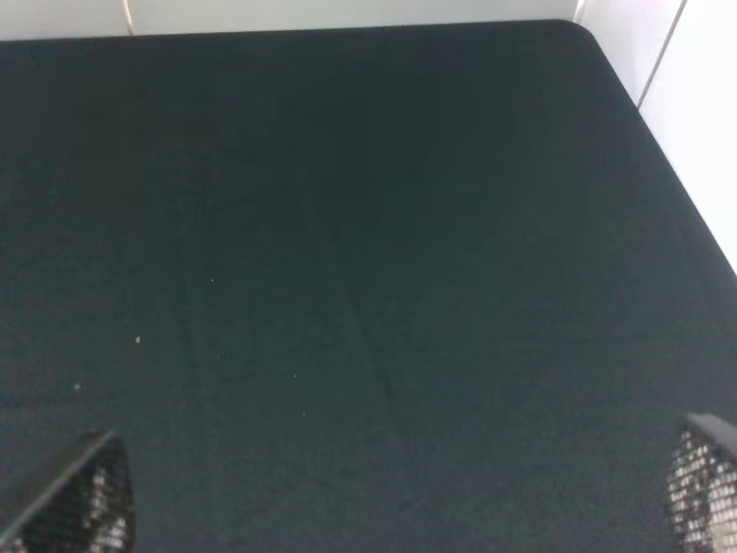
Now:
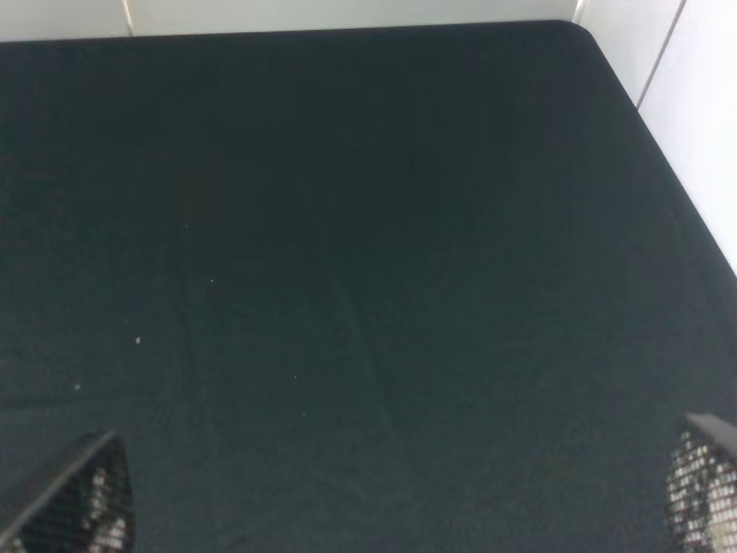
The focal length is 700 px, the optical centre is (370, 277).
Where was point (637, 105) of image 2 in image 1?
[638, 105]
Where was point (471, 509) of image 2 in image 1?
[471, 509]
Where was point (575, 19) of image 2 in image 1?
[575, 18]
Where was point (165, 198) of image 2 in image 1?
[164, 197]
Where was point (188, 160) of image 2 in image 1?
[187, 159]
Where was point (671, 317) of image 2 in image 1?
[672, 317]
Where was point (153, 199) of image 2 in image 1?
[153, 199]
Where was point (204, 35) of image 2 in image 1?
[204, 34]
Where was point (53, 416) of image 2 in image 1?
[52, 416]
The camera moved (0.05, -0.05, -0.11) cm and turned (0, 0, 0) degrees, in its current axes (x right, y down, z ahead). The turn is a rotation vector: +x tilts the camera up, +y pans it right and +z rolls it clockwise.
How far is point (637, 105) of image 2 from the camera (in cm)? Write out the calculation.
In image 1: (638, 105)
Lens distortion: small
With the camera's turn undone = (638, 105) rotated by (0, 0, 0) degrees = (638, 105)
Shift in x = 638 - 637 = 1 px, too small to triangulate
Estimated depth ≈ 59.7 cm
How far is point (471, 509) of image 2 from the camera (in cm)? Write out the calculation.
In image 1: (471, 509)
Lens distortion: small
With the camera's turn undone = (471, 509) rotated by (0, 0, 0) degrees = (471, 509)
Shift in x = 471 - 471 = 0 px, too small to triangulate
Estimated depth ≈ 36.8 cm
